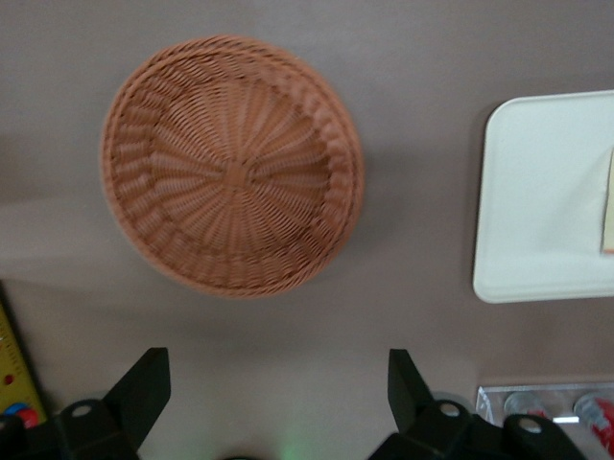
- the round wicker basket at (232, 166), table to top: 0.06 meters
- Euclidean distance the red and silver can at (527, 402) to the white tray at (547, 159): 0.37 meters
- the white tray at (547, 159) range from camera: 0.44 meters
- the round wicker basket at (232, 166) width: 0.29 meters
